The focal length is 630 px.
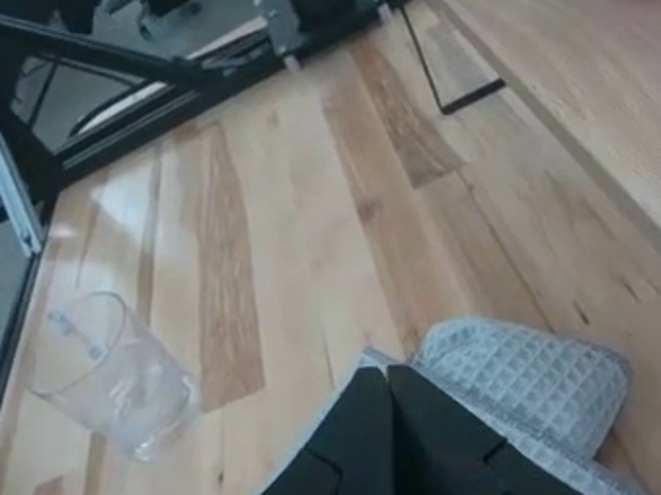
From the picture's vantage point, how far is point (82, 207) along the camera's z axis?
2.222ft

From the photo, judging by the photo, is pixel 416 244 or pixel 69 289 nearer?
pixel 416 244

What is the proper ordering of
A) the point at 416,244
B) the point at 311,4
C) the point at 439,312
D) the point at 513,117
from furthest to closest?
the point at 311,4
the point at 513,117
the point at 416,244
the point at 439,312

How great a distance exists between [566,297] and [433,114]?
0.220 metres

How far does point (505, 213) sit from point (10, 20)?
52.1cm

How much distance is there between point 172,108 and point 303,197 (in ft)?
0.895

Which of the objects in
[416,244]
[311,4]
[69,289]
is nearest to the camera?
[416,244]

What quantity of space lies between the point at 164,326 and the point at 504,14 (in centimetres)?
32.1

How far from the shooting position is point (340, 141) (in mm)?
543

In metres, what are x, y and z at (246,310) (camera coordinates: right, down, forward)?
(-0.059, 0.045, 0.442)

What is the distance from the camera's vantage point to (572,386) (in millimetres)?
269

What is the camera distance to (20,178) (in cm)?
68.8

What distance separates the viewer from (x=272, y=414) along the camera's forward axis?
1.205ft

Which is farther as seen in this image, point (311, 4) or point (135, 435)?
point (311, 4)

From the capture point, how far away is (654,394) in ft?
0.927

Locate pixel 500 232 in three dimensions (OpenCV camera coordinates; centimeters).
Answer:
(10.3, -0.8, 39.1)

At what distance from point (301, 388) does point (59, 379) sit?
0.505 feet

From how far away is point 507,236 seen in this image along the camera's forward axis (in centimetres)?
38.7

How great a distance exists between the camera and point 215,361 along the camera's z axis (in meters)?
0.419

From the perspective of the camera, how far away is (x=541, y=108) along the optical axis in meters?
0.222

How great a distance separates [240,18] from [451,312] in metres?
0.637

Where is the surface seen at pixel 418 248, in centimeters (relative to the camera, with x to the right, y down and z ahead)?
(5.6, 0.1, 41.3)

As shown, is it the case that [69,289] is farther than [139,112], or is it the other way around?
[139,112]
